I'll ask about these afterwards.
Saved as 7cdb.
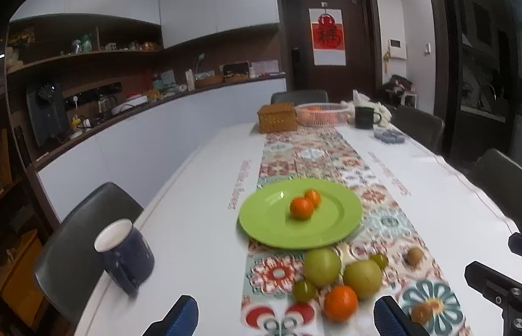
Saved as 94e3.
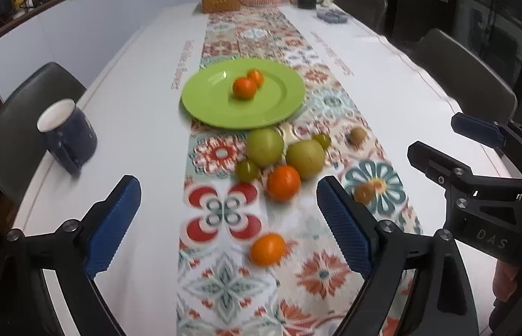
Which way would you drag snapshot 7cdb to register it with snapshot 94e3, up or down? up
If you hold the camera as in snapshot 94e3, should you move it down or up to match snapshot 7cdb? up
